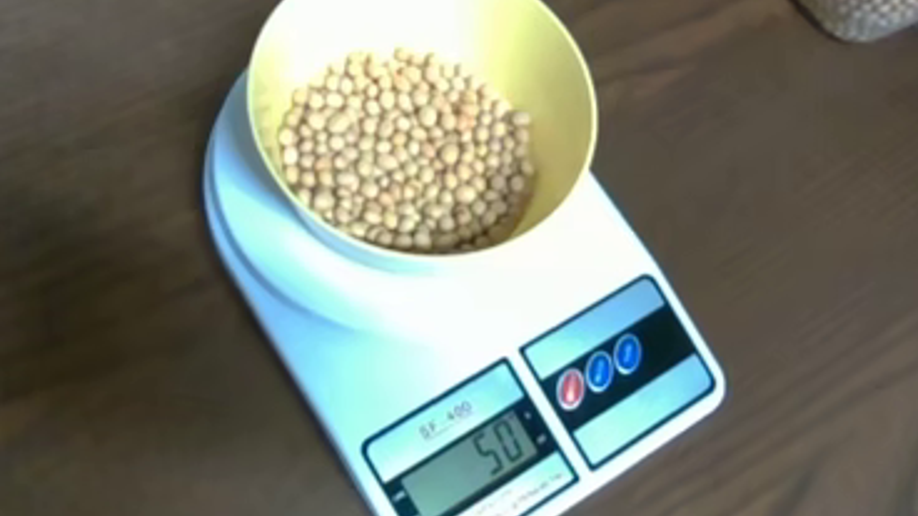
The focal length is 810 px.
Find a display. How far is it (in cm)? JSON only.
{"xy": [490, 452], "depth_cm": 30.7}
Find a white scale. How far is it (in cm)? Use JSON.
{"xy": [497, 377], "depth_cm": 31.2}
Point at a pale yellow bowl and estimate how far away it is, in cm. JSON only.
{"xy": [425, 1], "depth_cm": 30.3}
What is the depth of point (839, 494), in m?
0.341
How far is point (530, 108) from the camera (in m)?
0.314
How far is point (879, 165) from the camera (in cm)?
39.2
